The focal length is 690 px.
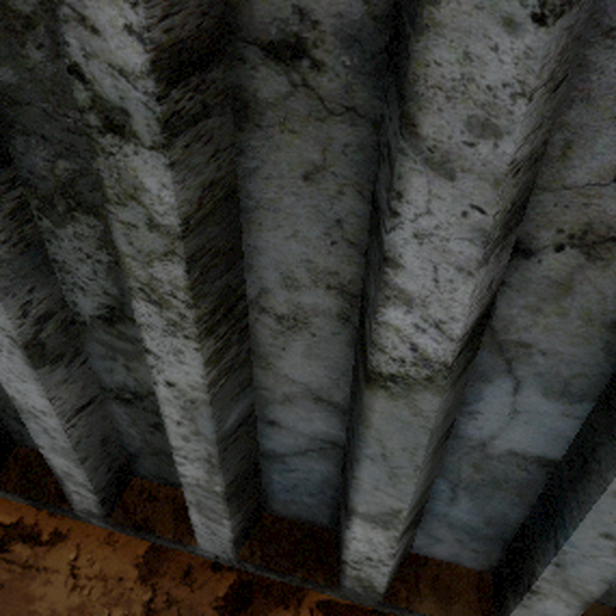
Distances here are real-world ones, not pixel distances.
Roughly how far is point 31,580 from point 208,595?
695 millimetres

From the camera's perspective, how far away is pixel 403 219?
118 centimetres

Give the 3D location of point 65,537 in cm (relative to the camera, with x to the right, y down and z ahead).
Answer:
(-96, 90, 252)

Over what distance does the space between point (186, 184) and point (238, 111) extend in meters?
0.16

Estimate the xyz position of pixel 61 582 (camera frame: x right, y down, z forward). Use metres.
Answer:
(-0.93, 1.04, 2.38)

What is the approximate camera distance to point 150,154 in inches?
47.5

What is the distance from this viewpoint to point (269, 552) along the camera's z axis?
238 cm

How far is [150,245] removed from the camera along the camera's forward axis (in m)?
1.36

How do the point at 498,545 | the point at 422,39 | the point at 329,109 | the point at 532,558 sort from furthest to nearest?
the point at 498,545 > the point at 532,558 > the point at 329,109 > the point at 422,39

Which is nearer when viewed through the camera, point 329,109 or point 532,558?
point 329,109

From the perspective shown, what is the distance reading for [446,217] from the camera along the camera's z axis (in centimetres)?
116

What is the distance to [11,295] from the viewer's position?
1650 mm

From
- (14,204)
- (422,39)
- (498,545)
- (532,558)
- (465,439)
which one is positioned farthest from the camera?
(498,545)

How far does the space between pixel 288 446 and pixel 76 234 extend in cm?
88

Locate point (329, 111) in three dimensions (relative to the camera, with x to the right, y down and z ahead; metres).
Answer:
(0.02, -0.32, 1.27)

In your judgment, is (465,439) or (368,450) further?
(465,439)

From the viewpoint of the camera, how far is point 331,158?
1.34 metres

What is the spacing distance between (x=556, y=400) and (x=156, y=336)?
0.90 meters

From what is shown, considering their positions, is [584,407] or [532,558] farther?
[532,558]

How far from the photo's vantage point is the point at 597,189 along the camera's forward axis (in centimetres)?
126

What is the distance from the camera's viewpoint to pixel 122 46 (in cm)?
108

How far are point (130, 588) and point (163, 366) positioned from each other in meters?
1.21

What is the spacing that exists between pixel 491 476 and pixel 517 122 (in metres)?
1.13
